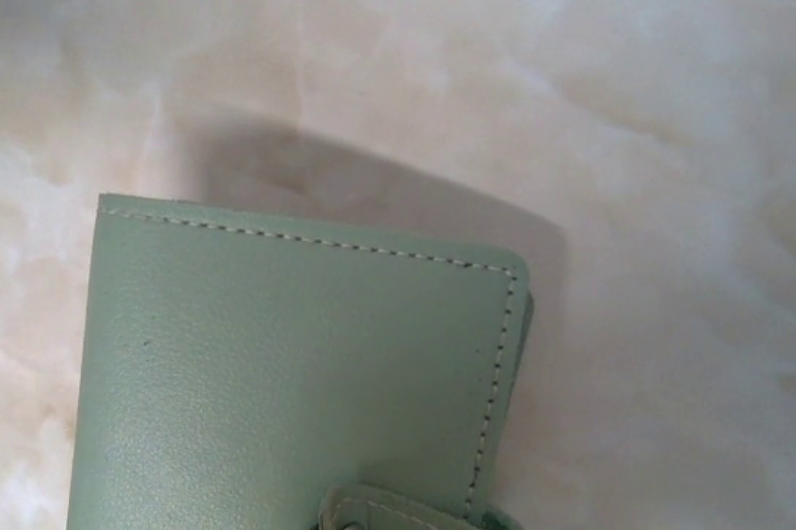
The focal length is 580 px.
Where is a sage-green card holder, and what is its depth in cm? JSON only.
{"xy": [292, 375], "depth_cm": 9.5}
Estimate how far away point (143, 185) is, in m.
0.12
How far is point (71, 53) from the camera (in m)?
0.12
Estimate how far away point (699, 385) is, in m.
0.10
